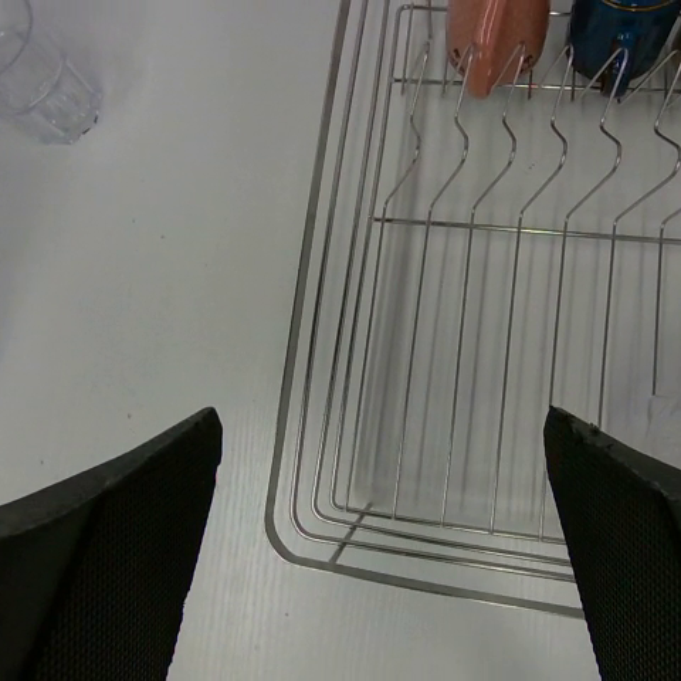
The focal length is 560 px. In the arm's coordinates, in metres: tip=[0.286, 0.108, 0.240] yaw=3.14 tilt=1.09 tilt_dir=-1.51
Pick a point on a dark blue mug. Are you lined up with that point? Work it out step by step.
Dark blue mug: pixel (636, 27)
Spot straight below the gripper: (427, 446)
Gap right in the picture ~ 0.135 m
Gap up in the picture ~ 0.239 m
Picture right, in the arm's axes = (cos(yaw), sin(yaw)) = (cos(3.14), sin(3.14)) = (-1.000, 0.002)
Picture up, in the arm's axes = (-sin(yaw), cos(yaw)) = (-0.002, -1.000)
Move = gap right * picture right + gap up * picture up = 0.135 * (-1.000, 0.002) + 0.239 * (-0.002, -1.000) = (-0.135, -0.239) m
Target = tip + move = (0.286, 0.108) + (-0.135, -0.239) = (0.151, -0.131) m
Length of the move = sqrt((-0.135)**2 + (-0.239)**2) = 0.274 m
Lined up (within 0.02 m)? 0.274 >= 0.02, so no
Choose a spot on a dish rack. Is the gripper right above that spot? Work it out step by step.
Dish rack: pixel (541, 244)
Spot straight below the gripper: (427, 446)
Gap right in the picture ~ 0.083 m
Gap up in the picture ~ 0.137 m
Picture right, in the arm's axes = (cos(yaw), sin(yaw)) = (cos(3.14), sin(3.14)) = (-1.000, 0.002)
Picture up, in the arm's axes = (-sin(yaw), cos(yaw)) = (-0.002, -1.000)
Move = gap right * picture right + gap up * picture up = 0.083 * (-1.000, 0.002) + 0.137 * (-0.002, -1.000) = (-0.083, -0.137) m
Target = tip + move = (0.286, 0.108) + (-0.083, -0.137) = (0.203, -0.029) m
Length of the move = sqrt((-0.083)**2 + (-0.137)**2) = 0.160 m
Lined up (within 0.02 m)? 0.160 >= 0.02, so no
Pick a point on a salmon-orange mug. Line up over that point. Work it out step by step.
Salmon-orange mug: pixel (488, 31)
Spot straight below the gripper: (427, 446)
Gap right in the picture ~ 0.049 m
Gap up in the picture ~ 0.241 m
Picture right, in the arm's axes = (cos(yaw), sin(yaw)) = (cos(3.14), sin(3.14)) = (-1.000, 0.002)
Picture up, in the arm's axes = (-sin(yaw), cos(yaw)) = (-0.002, -1.000)
Move = gap right * picture right + gap up * picture up = 0.049 * (-1.000, 0.002) + 0.241 * (-0.002, -1.000) = (-0.049, -0.241) m
Target = tip + move = (0.286, 0.108) + (-0.049, -0.241) = (0.237, -0.133) m
Length of the move = sqrt((-0.049)**2 + (-0.241)**2) = 0.246 m
Lined up to begin with (within 0.02 m)? 0.246 >= 0.02, so no
